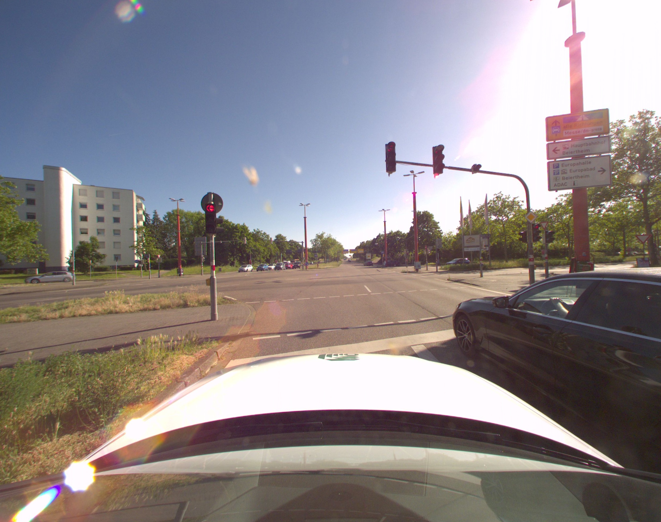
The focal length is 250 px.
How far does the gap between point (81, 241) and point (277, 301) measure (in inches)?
2637

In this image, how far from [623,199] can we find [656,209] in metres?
5.14

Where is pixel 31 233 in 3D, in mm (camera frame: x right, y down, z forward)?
(-43480, -3621, 35425)

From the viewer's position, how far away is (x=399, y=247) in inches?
2952

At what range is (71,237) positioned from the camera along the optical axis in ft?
167

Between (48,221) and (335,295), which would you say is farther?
(48,221)

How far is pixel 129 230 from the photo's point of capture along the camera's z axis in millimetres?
56649

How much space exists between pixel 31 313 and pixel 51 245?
5889 cm

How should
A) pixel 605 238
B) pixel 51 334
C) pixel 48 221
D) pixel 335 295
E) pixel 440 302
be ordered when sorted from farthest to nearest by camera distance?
pixel 605 238 > pixel 48 221 > pixel 335 295 > pixel 440 302 > pixel 51 334

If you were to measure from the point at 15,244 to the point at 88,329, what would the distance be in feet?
162

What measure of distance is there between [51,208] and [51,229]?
3.97 meters

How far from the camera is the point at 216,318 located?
682cm

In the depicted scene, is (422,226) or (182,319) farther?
(422,226)

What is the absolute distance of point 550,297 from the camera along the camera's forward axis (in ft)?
9.45

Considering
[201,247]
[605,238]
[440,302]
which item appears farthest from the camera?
[605,238]

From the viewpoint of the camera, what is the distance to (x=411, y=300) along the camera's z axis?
31.1 ft

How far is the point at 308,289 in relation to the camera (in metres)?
14.0

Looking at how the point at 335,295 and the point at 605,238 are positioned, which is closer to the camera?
the point at 335,295

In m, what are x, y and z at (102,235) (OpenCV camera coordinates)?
(-51.02, -5.14, 54.26)

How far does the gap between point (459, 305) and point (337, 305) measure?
4995 millimetres

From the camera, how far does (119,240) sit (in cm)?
5564

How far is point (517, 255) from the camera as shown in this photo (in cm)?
7086

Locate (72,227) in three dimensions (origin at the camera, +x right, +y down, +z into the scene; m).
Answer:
(-54.68, -6.59, 51.52)
